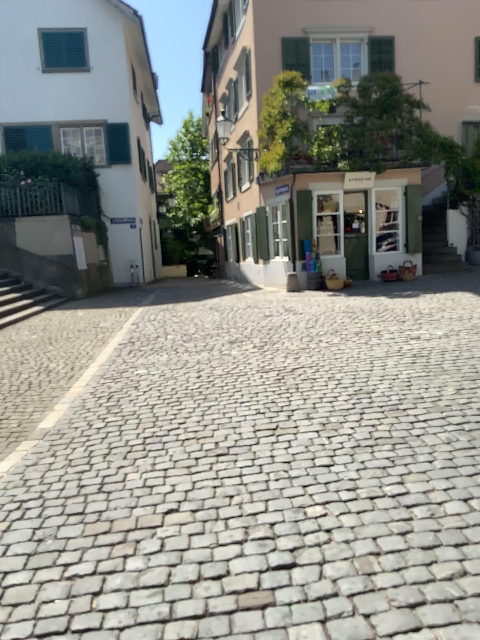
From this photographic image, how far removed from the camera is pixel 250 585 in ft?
7.67

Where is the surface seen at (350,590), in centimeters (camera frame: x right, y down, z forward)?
(47, 117, 225)

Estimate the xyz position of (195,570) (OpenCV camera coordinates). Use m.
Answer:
(-0.22, 1.20, 2.49)

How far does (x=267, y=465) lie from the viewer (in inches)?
140

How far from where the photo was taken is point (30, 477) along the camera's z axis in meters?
3.70

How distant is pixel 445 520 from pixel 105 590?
67.5 inches

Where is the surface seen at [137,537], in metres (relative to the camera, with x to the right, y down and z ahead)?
(-0.55, 1.17, 2.81)

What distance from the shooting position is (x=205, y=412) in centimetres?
469

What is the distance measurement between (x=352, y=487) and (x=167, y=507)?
1108 millimetres

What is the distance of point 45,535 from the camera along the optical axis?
9.63 ft

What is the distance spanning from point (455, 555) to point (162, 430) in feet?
8.38

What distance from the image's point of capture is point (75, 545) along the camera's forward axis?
279 cm

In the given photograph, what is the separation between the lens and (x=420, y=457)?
11.4ft

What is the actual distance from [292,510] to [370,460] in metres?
0.81

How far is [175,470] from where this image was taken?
359cm

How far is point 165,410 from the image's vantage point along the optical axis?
15.8 ft
